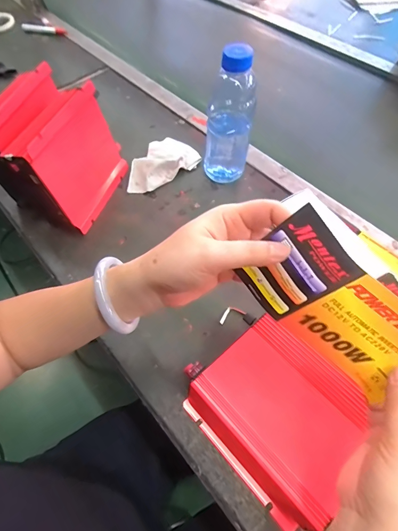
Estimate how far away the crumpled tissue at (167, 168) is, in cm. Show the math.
Edges: (127, 192), (198, 153)
Real size ≈ 15.6 cm
Apparent size = √((198 - 127)² + (192 - 153)²) = 81 px
Focal length ≈ 340 px
Distance = focal length × real size / apparent size = 340 × 15.6 / 81 = 65.5 cm
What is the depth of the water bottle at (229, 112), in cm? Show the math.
Edges: (242, 43), (218, 183)
Real size ≈ 22.7 cm
Apparent size = √((242 - 218)² + (183 - 43)²) = 142 px
Distance = focal length × real size / apparent size = 340 × 22.7 / 142 = 54.4 cm
